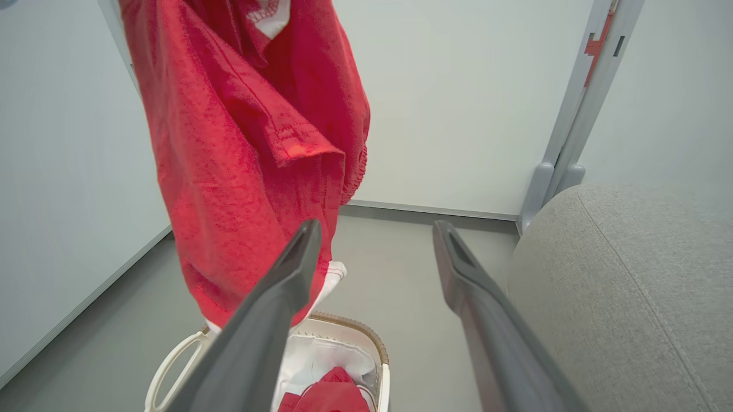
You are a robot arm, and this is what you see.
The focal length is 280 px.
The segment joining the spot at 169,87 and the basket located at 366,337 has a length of 0.40 metres.
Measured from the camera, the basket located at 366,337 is 0.42 metres away.
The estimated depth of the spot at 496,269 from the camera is 0.69 metres.
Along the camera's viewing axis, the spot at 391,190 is 0.78 metres out.
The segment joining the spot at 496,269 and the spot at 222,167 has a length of 0.71 metres.
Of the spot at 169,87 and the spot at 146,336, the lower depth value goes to the spot at 169,87.
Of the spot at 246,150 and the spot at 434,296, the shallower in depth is the spot at 246,150.
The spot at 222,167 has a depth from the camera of 0.13 metres.
